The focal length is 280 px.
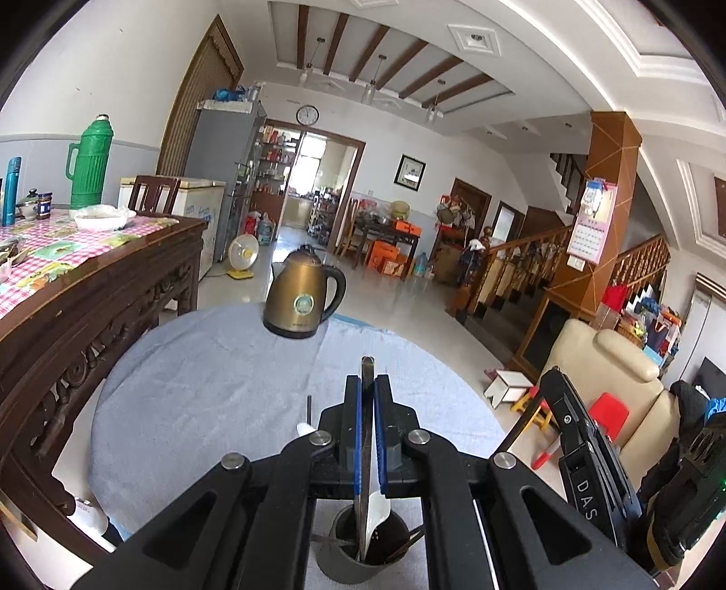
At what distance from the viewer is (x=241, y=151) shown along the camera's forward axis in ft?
7.36

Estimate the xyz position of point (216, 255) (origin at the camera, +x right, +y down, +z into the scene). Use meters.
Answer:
(-1.522, -0.582, 2.579)

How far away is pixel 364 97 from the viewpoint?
2507mm

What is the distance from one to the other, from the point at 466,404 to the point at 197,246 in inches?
37.47

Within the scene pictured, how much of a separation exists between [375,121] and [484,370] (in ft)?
13.46

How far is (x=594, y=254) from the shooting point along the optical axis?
1562 mm

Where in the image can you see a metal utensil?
[367, 376]

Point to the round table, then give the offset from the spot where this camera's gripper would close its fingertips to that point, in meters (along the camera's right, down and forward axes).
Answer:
(204,385), offset (-0.292, 0.103, 0.312)

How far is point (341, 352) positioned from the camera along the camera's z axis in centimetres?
70.5

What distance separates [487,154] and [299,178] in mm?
3563

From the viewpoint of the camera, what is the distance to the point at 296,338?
702 millimetres

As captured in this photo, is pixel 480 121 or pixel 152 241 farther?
pixel 480 121

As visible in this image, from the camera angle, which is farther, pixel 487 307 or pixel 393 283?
pixel 393 283

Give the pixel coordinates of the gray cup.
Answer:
[345, 562]

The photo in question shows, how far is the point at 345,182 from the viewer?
169.31 inches

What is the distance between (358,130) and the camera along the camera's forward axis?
3883 mm

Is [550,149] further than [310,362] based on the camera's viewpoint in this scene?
Yes

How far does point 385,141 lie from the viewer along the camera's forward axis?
13.278 ft

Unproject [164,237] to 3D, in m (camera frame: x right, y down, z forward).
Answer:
(-0.479, -0.181, 0.535)

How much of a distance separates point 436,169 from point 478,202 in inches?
43.37
